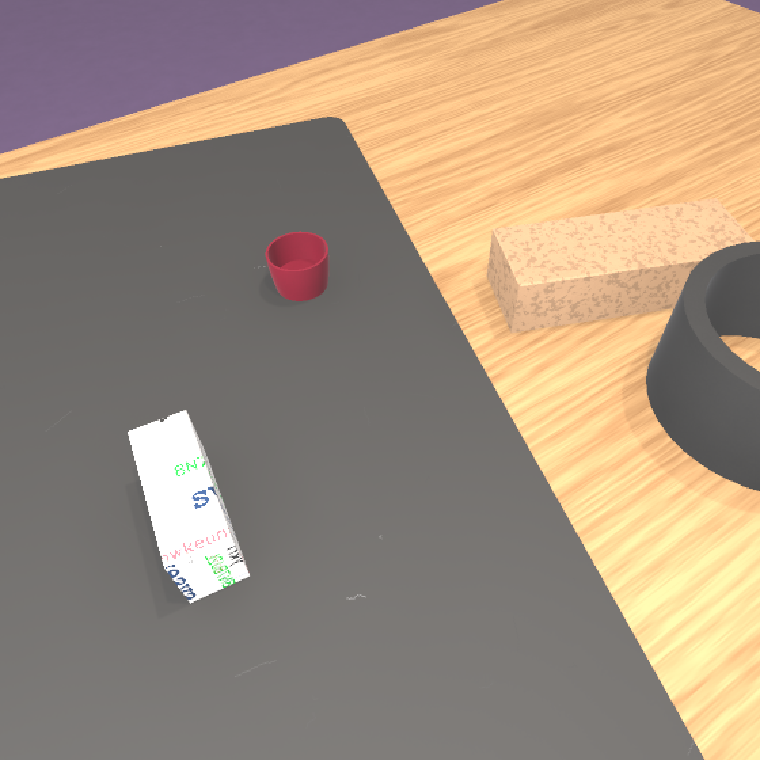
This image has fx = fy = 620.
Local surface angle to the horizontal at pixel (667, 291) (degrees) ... 90 deg
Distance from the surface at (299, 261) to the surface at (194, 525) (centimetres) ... 16cm
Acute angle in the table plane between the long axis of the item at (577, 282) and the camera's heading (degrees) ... 83 deg
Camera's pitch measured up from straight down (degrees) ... 40 deg
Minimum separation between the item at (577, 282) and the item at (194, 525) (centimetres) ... 15cm
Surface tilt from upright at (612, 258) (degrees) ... 90 deg
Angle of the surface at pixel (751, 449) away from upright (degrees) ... 0 deg
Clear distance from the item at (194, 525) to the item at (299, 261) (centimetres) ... 9cm
